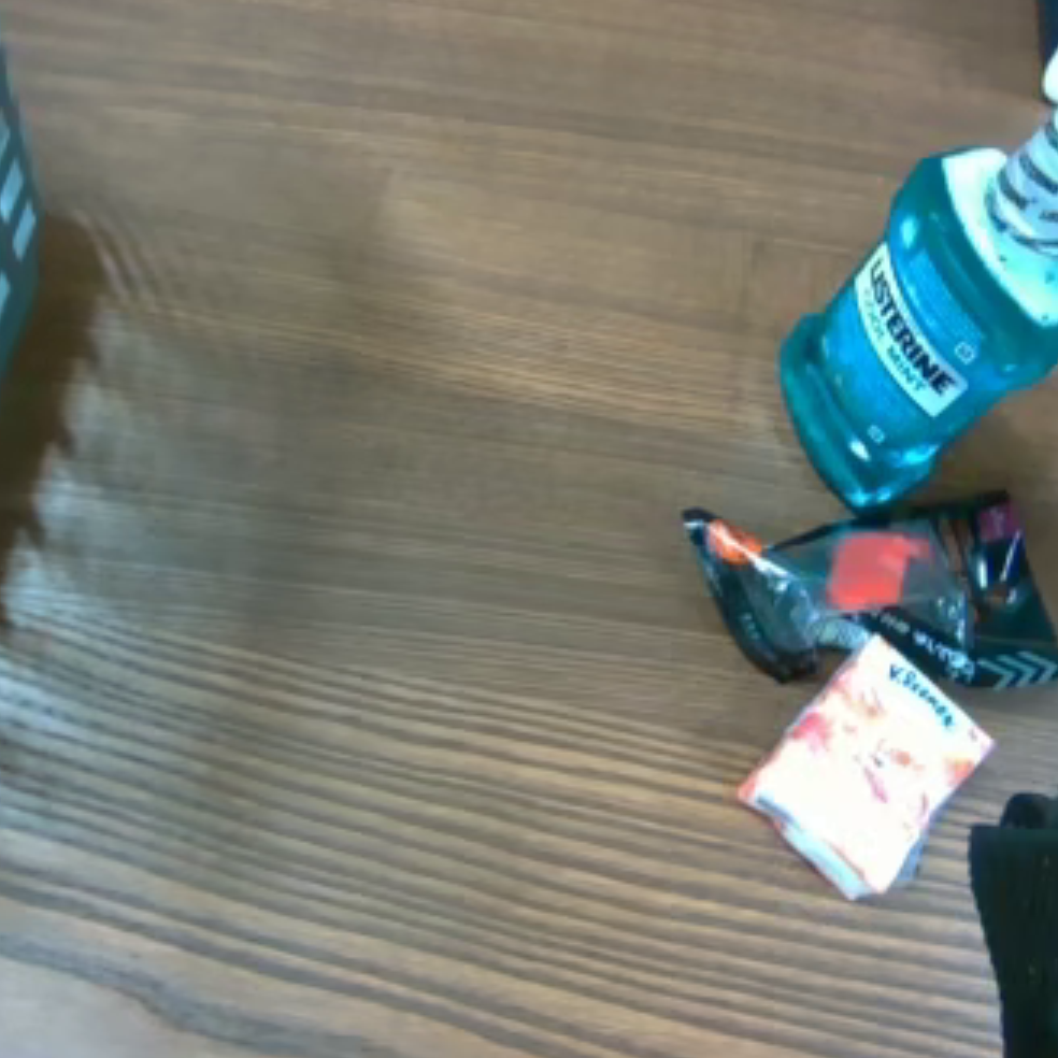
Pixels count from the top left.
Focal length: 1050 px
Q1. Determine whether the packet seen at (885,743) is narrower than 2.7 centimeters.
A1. No.

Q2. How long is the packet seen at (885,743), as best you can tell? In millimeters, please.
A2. 74 millimeters.

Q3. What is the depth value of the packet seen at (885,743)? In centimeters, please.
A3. 35 centimeters.

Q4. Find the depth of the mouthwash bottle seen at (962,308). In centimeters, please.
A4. 32 centimeters.

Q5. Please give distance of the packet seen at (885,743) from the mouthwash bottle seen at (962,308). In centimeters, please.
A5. 14 centimeters.

